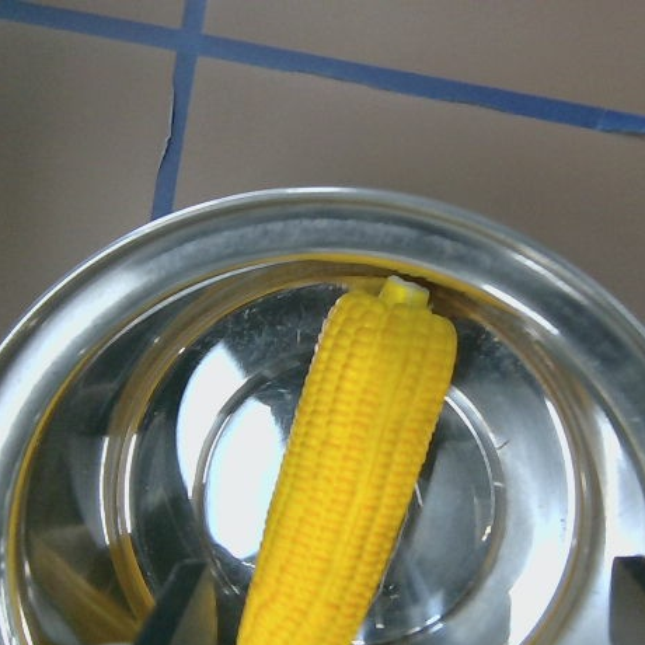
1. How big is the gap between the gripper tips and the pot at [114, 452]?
Roughly 0.140 meters
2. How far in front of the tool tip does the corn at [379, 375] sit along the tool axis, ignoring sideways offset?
Roughly 0.062 meters
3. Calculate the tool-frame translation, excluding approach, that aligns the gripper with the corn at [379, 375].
0.005 meters to the left, 0.038 meters up
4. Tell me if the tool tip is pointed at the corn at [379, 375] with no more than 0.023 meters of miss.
No
